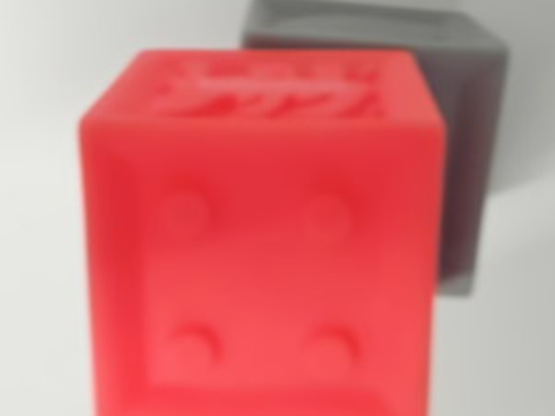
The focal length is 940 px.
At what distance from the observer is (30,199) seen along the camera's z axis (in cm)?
25.0

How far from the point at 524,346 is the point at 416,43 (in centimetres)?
11.2

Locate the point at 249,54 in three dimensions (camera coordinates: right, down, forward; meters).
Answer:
(-0.005, -0.029, 0.177)

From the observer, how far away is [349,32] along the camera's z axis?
19.4 centimetres

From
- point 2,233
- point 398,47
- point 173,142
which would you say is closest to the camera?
point 173,142

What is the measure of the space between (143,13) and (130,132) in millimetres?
105

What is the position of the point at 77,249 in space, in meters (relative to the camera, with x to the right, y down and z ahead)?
(-0.054, 0.011, 0.255)

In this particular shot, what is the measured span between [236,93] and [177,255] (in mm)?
29

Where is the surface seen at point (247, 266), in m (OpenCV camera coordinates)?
(-0.004, 0.009, 0.142)

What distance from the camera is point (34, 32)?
0.236m

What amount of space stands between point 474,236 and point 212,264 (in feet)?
0.237

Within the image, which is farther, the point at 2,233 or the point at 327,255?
the point at 2,233

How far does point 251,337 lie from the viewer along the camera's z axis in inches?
5.75

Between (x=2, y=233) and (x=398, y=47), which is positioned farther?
(x=2, y=233)

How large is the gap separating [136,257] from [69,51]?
0.110 meters

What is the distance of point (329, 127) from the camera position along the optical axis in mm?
135

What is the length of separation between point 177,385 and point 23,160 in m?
0.116

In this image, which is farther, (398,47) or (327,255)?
(398,47)

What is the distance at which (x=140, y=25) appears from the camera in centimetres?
23.4

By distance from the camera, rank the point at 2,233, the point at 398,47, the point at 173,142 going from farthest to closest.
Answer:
the point at 2,233 > the point at 398,47 > the point at 173,142

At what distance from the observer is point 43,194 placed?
0.250 m

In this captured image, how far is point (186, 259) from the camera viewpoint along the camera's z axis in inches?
5.62

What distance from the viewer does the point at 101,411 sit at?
15.0cm
